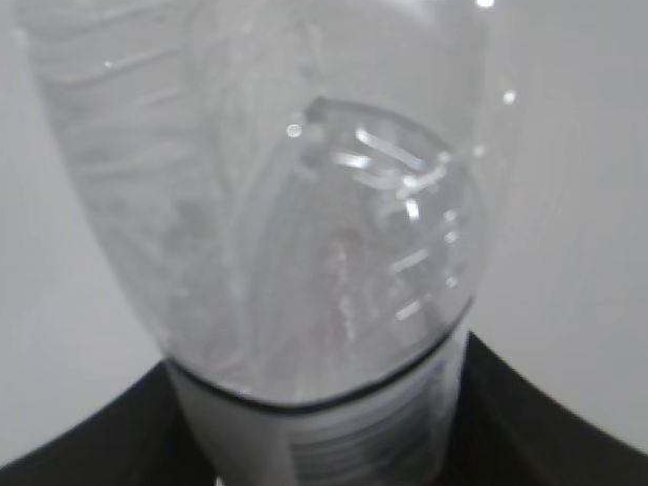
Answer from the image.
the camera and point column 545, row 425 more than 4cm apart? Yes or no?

yes

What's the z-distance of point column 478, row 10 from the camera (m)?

~0.305m

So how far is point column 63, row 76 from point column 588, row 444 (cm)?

~34.6cm

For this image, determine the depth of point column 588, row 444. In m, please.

~0.068m

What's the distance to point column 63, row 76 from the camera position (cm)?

~32.1cm

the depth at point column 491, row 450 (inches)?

~2.9in

